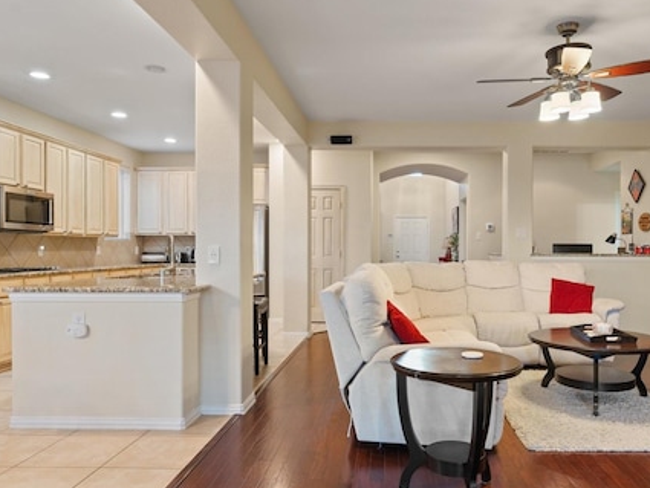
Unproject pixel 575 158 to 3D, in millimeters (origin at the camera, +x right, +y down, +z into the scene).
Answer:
(4882, -1666, 9623)

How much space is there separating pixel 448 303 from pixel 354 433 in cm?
223

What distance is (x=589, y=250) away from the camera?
23.5 ft

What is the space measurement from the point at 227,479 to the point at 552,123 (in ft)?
17.9

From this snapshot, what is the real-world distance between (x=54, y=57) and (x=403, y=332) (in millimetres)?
3589

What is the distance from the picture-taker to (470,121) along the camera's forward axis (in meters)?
6.27

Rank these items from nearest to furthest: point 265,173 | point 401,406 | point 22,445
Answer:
point 401,406 → point 22,445 → point 265,173

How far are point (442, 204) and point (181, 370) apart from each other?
371 inches

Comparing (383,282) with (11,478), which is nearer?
(11,478)

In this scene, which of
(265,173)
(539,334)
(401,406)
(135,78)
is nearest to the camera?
(401,406)

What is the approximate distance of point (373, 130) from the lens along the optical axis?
21.2 feet

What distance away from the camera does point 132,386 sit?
3.41 metres

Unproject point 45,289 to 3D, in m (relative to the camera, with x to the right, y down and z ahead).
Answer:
(-1.77, 0.30, 3.47)

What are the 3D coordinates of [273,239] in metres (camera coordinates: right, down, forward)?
(-0.73, -0.06, 7.63)

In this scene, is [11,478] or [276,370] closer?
[11,478]

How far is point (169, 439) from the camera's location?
3203mm

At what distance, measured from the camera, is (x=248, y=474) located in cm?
268

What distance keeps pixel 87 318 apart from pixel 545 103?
3.51 m

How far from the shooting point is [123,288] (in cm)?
343

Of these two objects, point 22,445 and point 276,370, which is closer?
point 22,445

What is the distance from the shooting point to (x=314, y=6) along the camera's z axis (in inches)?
135

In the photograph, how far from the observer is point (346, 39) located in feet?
12.9

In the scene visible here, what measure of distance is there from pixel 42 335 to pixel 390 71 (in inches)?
134
